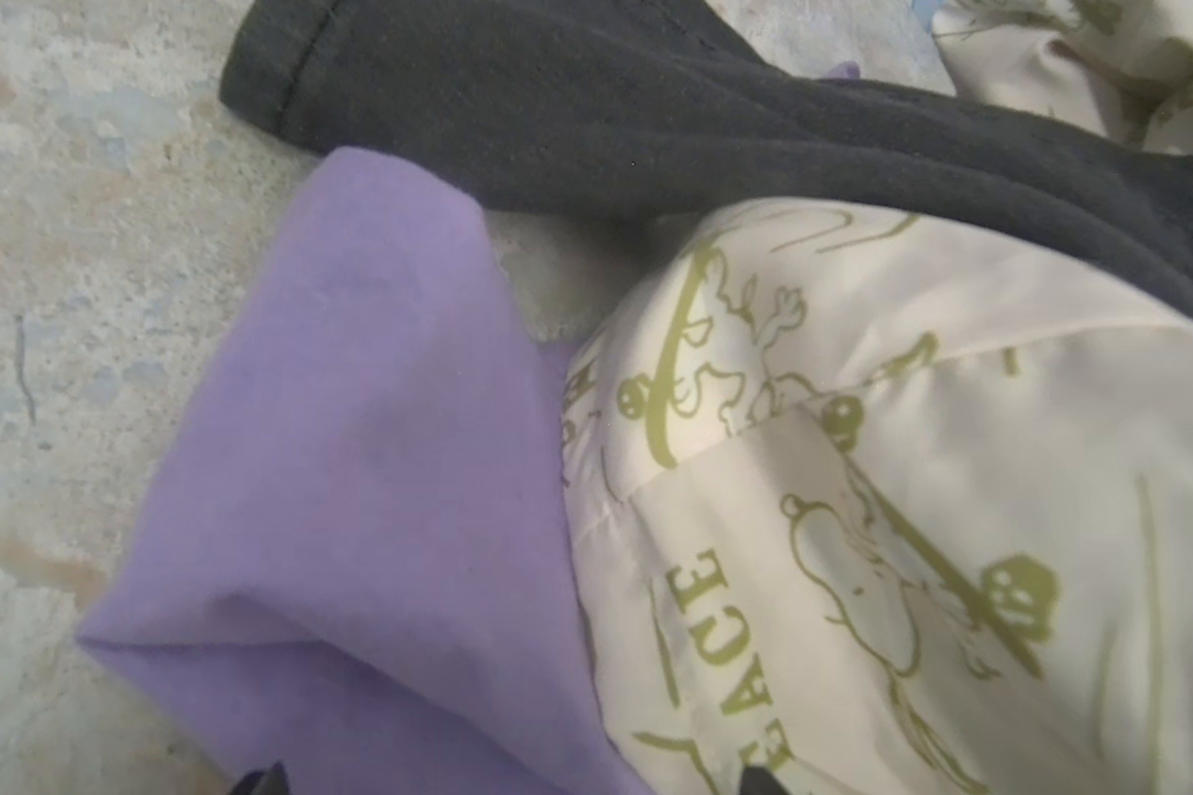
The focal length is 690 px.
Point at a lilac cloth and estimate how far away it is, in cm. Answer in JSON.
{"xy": [335, 609], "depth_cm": 10.2}
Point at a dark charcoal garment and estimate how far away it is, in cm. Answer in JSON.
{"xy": [528, 61], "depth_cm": 15.8}
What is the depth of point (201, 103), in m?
0.154
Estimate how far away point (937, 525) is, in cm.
9.0
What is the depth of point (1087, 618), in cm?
7.7
